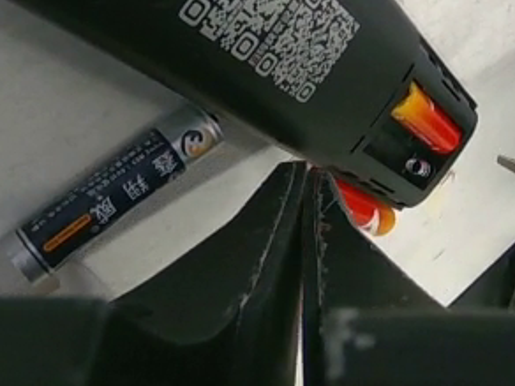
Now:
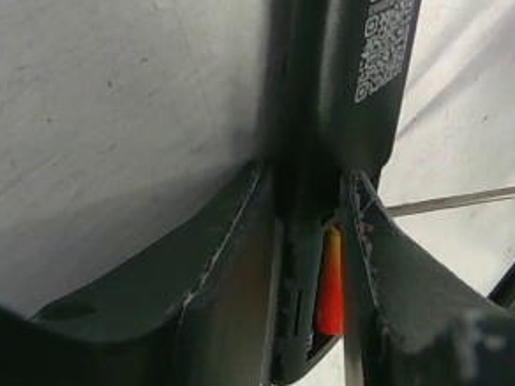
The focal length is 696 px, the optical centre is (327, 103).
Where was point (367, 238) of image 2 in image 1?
on the gripper
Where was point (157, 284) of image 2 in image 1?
on the gripper
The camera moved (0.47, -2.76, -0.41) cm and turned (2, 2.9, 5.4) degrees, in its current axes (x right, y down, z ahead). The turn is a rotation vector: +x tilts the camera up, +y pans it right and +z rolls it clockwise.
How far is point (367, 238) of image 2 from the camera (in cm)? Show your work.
Same point in image 1: it moves with the camera, so can't triangulate
Estimated depth: about 10.1 cm
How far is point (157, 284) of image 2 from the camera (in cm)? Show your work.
Same point in image 1: it moves with the camera, so can't triangulate
Estimated depth: about 8.4 cm
